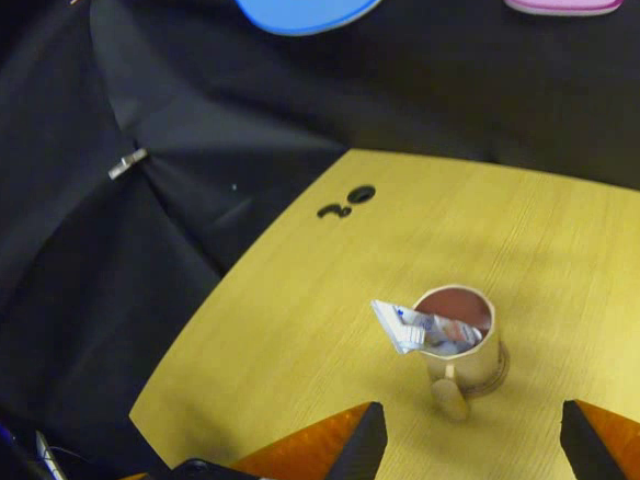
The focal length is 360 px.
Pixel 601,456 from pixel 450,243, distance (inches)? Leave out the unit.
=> 16.1
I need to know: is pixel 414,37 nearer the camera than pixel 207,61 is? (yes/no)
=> yes
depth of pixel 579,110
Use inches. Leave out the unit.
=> 12.2
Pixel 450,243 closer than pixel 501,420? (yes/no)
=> no
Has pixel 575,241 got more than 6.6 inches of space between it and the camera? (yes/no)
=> yes
